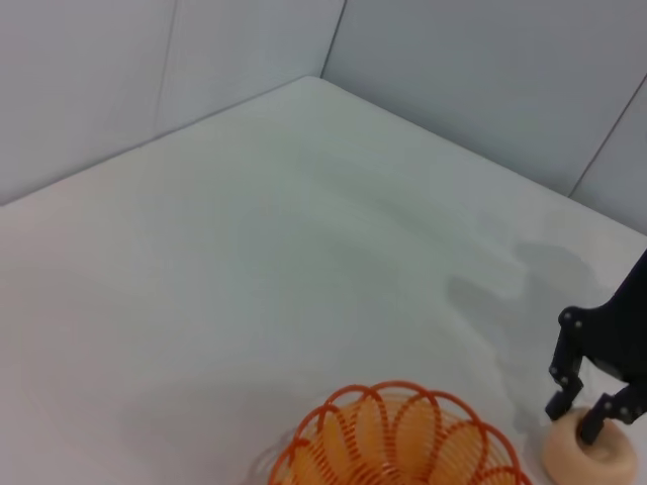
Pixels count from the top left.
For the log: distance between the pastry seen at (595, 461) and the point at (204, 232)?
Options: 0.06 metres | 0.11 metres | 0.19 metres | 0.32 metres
0.32 metres

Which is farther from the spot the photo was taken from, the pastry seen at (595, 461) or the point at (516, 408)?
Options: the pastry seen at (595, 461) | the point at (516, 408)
the point at (516, 408)

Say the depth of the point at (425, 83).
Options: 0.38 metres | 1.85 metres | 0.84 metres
0.84 metres

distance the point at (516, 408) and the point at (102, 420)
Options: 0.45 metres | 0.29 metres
0.29 metres

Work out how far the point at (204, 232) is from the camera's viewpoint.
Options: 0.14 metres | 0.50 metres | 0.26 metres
0.50 metres

